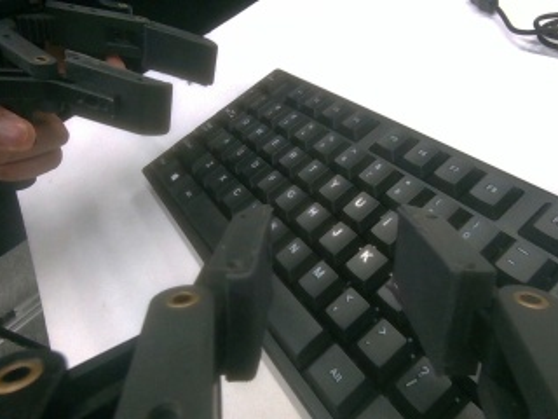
What is the depth value of the spot at pixel (220, 295)?
74 millimeters

What's the z-distance of the spot at pixel (23, 53) from the camera?
152 millimeters

i need the depth for the spot at pixel (422, 222)
89 millimeters

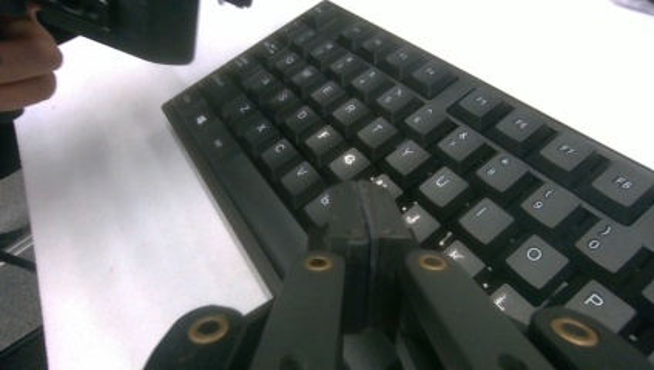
What is the depth value of the spot at pixel (613, 258)?
98 millimeters

What's the z-distance of the spot at pixel (87, 187) from the camera?
197 millimeters

i need the depth for the spot at pixel (108, 165)
203 millimeters

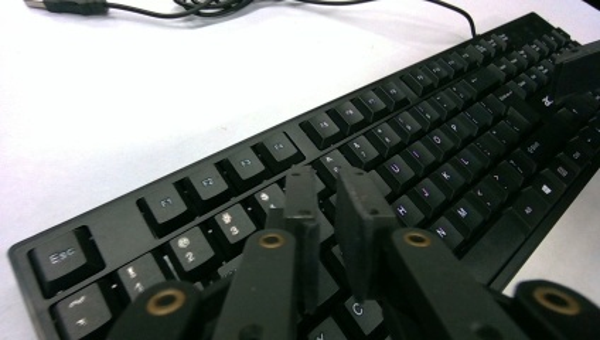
What is the depth value of the spot at pixel (333, 252)?
115 millimeters

What's the z-distance of the spot at pixel (340, 261) from the camera?
119 millimeters

i need the depth for the spot at pixel (497, 97)
210 millimeters

